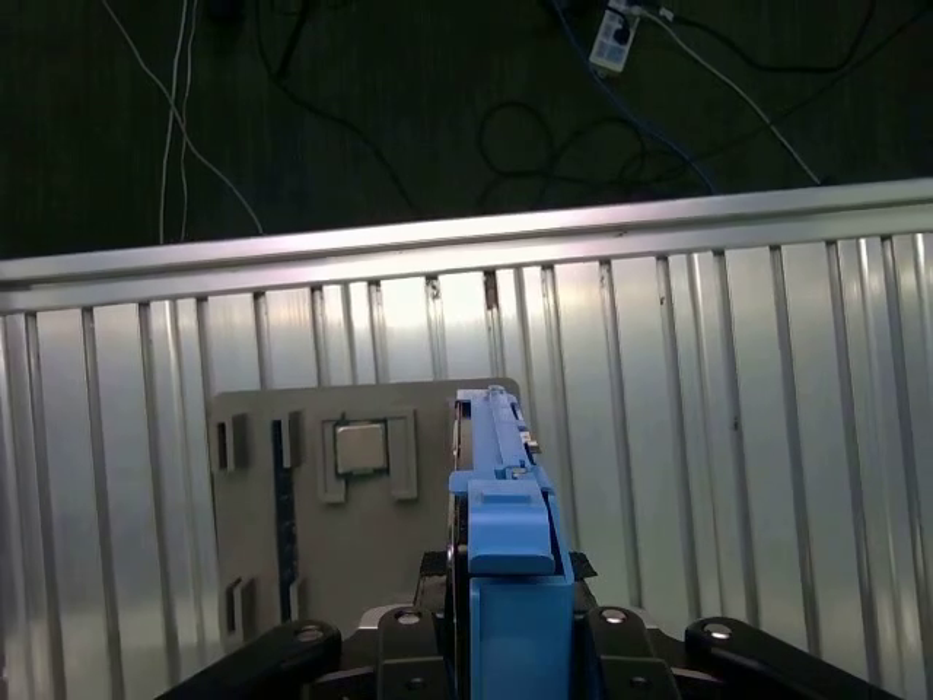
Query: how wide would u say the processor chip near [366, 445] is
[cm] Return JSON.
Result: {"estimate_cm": 3.4}
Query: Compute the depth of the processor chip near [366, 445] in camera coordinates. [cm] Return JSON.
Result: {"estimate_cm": 37.9}
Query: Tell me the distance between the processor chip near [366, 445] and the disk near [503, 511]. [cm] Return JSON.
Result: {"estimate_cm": 26.7}
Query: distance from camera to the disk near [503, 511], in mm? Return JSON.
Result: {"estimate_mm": 123}
